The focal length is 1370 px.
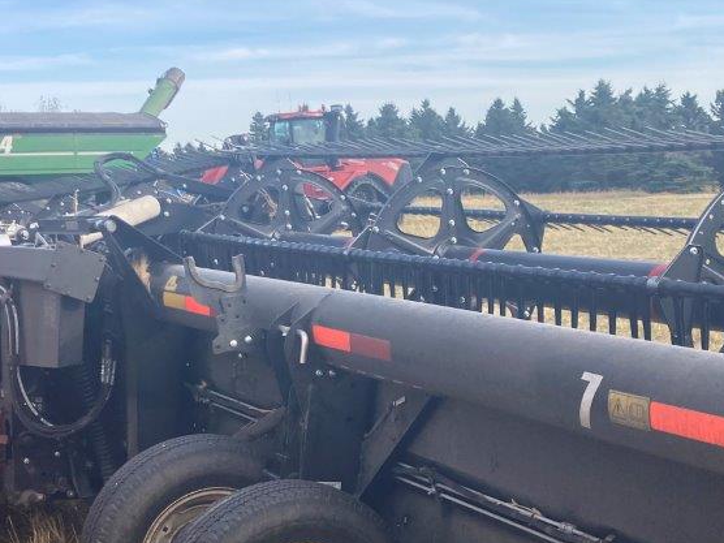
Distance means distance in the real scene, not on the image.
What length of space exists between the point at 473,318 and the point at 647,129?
2764 mm

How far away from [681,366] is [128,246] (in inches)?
111

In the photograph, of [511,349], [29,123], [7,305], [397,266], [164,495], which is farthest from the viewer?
[29,123]

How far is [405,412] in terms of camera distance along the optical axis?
359cm

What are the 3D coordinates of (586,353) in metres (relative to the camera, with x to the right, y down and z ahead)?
(0.44, 0.16, 2.66)

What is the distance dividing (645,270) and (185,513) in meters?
2.03

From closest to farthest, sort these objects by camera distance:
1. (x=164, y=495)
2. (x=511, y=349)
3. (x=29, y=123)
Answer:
(x=511, y=349)
(x=164, y=495)
(x=29, y=123)

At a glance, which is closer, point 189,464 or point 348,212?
point 189,464

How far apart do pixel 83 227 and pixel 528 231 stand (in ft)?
7.78

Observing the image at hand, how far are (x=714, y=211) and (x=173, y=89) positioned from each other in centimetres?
1270

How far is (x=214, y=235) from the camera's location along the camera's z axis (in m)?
6.16

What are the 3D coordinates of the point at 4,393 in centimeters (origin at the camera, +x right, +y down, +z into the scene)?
(-118, 41, 463)

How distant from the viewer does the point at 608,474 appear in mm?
2866

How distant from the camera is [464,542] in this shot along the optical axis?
3.39 meters

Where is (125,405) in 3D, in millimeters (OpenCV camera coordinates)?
(-818, 469, 4815)

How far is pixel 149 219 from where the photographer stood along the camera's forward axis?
494 cm

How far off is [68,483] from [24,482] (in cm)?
18

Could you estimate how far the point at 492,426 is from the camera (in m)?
3.32

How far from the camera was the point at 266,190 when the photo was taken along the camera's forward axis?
752 centimetres

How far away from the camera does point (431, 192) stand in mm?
6428

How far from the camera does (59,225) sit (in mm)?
5438

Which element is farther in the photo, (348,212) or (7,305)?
(348,212)

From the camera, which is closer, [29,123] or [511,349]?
[511,349]
